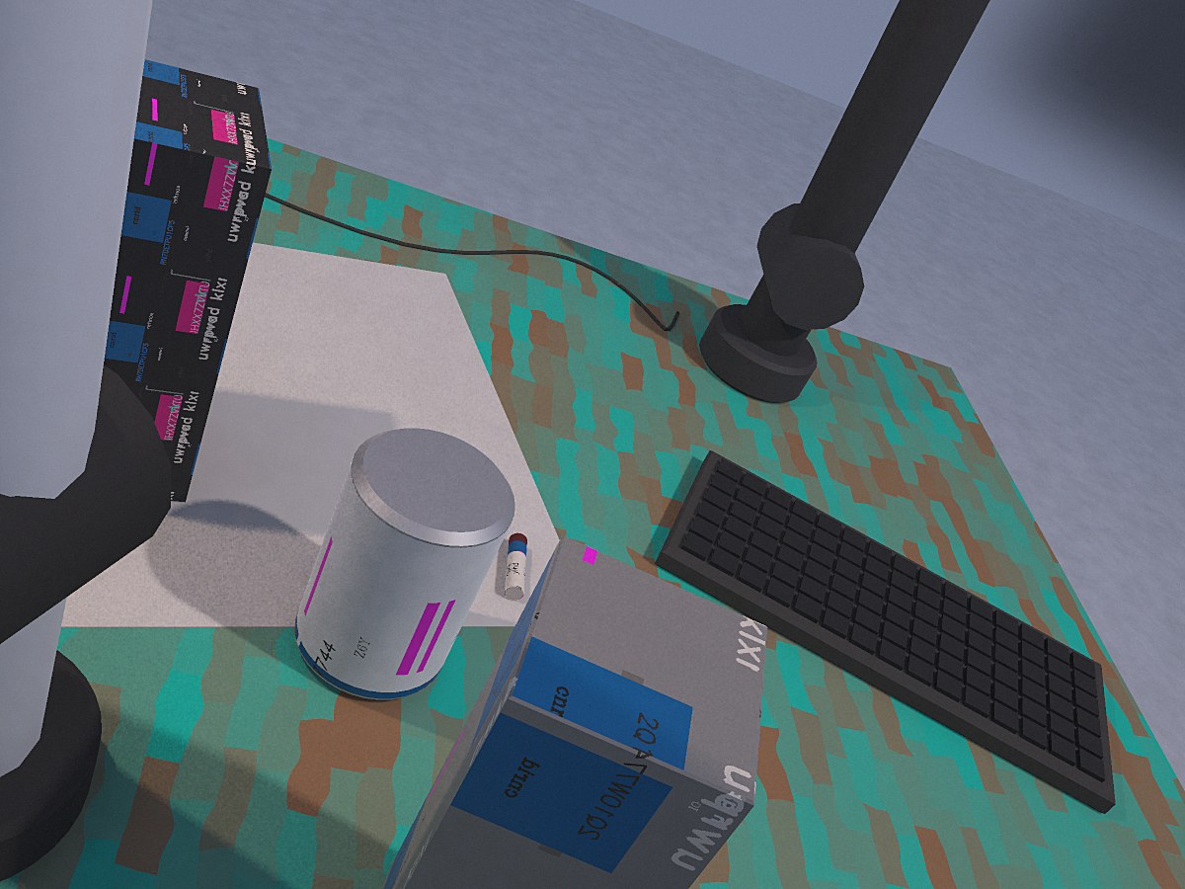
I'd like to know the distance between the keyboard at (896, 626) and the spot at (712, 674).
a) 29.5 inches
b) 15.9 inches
b
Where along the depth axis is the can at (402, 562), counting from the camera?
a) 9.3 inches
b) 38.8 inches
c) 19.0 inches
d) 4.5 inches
c
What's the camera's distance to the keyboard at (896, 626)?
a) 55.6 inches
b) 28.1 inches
b
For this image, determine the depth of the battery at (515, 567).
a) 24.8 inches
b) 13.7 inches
a
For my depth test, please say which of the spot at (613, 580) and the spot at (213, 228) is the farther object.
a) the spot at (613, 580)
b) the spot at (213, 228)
b
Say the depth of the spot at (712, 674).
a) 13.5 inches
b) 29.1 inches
a
